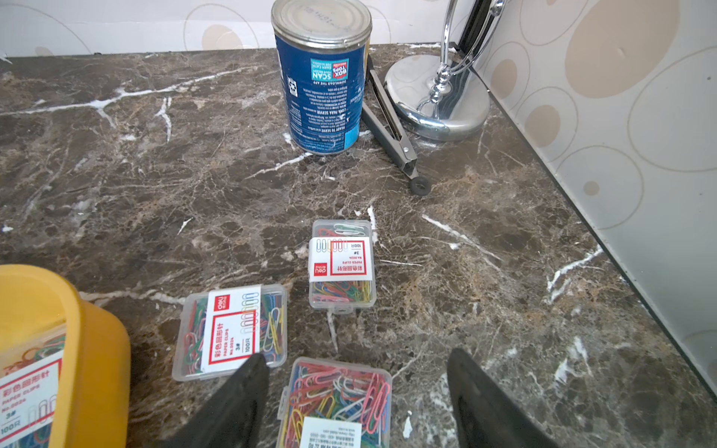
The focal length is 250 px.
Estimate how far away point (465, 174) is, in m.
0.293
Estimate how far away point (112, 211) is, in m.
0.226
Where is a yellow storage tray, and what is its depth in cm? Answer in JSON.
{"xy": [98, 342], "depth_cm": 13.8}
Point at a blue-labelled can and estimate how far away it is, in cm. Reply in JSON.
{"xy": [322, 30], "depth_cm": 19.9}
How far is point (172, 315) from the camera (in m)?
0.193
